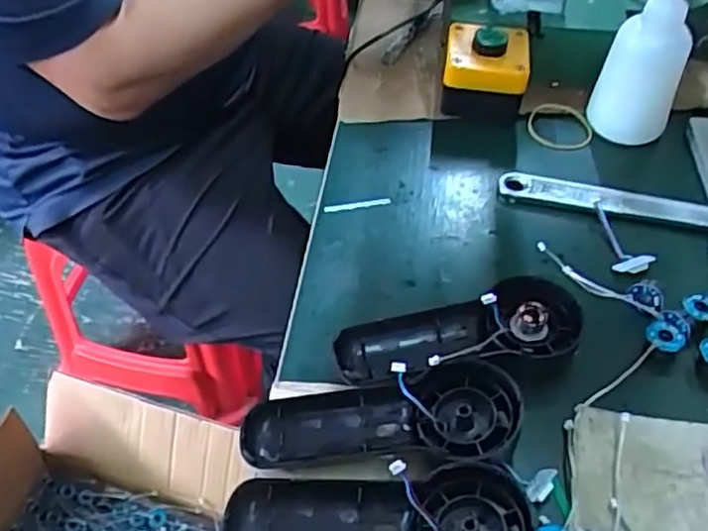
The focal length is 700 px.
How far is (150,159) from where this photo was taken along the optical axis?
767 millimetres

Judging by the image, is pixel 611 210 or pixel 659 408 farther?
pixel 611 210

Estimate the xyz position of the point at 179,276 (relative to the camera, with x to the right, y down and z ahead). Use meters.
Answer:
(-0.183, 0.012, 0.739)

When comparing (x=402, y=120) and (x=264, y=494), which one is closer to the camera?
(x=264, y=494)

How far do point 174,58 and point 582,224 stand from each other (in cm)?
37.0

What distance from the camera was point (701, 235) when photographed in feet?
1.702

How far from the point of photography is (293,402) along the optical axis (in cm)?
40.0

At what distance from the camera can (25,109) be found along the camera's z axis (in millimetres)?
698

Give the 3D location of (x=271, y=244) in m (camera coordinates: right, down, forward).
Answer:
(-0.086, -0.022, 0.727)

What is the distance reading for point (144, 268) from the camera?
2.516 feet

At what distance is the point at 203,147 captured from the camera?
0.797m

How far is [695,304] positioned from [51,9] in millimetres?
520

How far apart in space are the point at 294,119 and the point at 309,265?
0.473 m

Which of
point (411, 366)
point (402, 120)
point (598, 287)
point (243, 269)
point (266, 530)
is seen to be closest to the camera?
point (266, 530)

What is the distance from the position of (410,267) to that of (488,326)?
85 mm

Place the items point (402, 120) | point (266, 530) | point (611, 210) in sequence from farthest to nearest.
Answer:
point (402, 120)
point (611, 210)
point (266, 530)

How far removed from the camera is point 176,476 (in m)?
0.879

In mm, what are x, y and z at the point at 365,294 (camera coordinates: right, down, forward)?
(8, 20, 480)

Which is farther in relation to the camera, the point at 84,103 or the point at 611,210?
the point at 84,103

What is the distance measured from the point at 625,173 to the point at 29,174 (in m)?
0.615

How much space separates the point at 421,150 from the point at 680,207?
205 millimetres

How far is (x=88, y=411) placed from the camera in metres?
0.889

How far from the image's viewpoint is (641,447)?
0.399 metres
